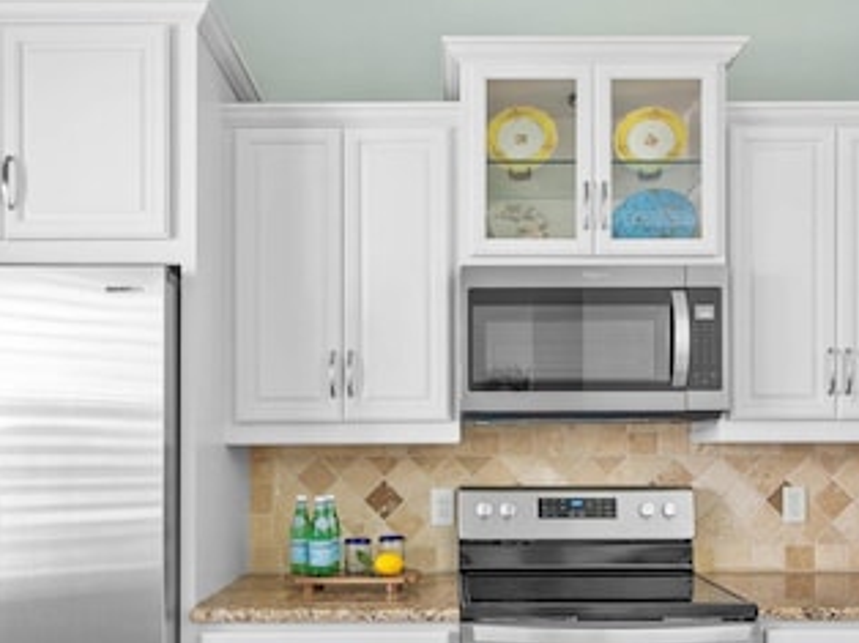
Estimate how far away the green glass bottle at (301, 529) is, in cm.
302.7
